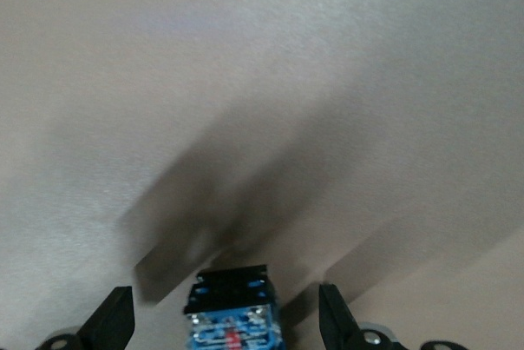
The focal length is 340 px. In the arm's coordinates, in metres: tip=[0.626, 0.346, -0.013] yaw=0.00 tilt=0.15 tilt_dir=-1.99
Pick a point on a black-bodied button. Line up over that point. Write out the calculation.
Black-bodied button: at (230, 326)
Going straight down, the gripper lands at: (226, 293)
Error right in the image ≈ 0.006 m
Error up in the image ≈ 0.012 m (as if seen from straight overhead; perspective puts the point's pixel below the landing spot)
Image right, in the arm's axes = (cos(yaw), sin(yaw)) = (cos(0.00), sin(0.00)) = (1.000, 0.000)
Image up, in the arm's axes = (-sin(yaw), cos(yaw)) = (0.000, 1.000)
Move = error right × image right + error up × image up = 0.006 × (1.000, 0.000) + 0.012 × (0.000, 1.000) = (0.006, 0.012) m
New position = tip + move = (0.626, 0.346) + (0.006, 0.012) = (0.632, 0.358) m
Distance to move = √(0.006² + 0.012²) = 0.013 m
Lined up before moving (within 0.02 m)? 0.013 < 0.02, so yes
